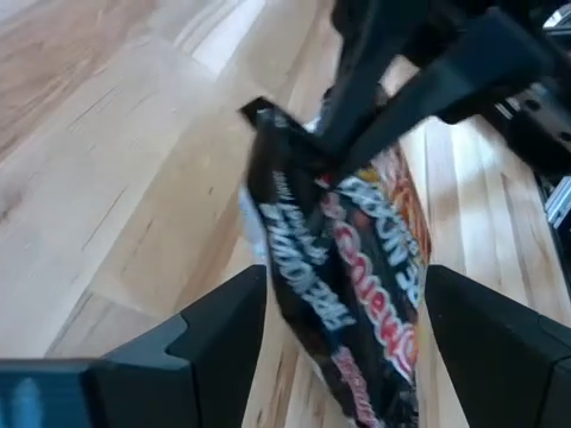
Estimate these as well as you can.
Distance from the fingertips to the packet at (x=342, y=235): 1.0 inches.
